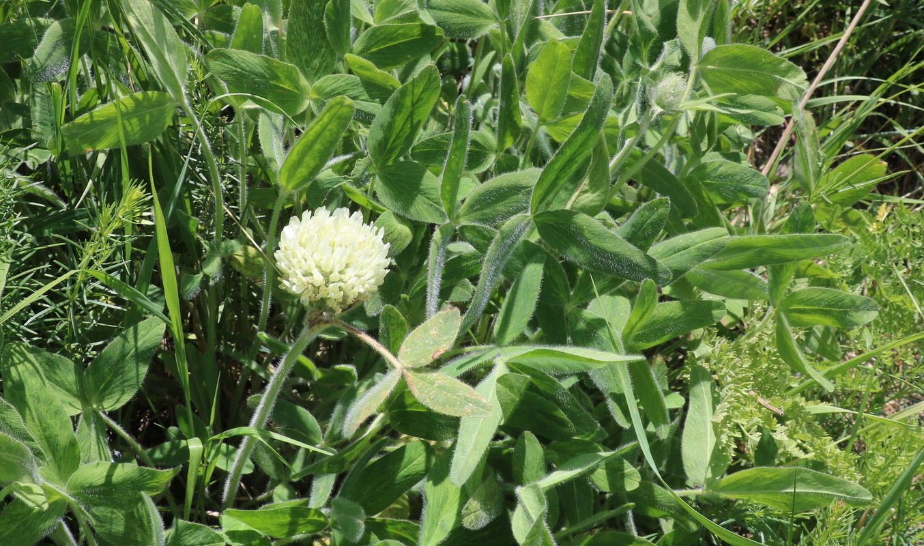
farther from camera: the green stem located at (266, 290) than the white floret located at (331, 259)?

Yes.

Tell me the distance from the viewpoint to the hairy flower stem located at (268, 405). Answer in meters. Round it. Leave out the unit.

0.30

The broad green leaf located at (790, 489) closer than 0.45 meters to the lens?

Yes.

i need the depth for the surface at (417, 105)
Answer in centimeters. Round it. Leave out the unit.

33

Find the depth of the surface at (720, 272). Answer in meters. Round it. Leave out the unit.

0.38

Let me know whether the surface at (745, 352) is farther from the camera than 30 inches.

No.

